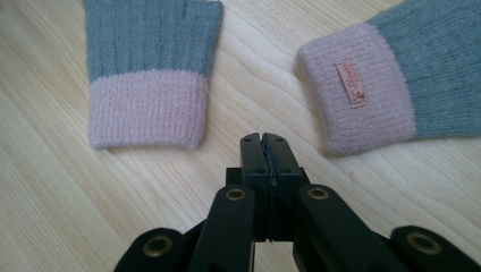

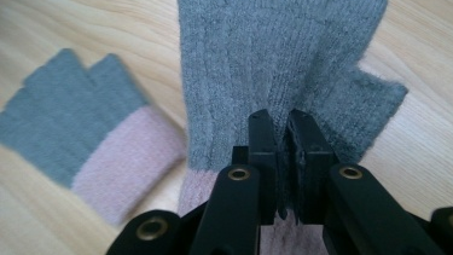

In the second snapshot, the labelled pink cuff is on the left.
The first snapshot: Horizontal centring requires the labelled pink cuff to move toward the left.
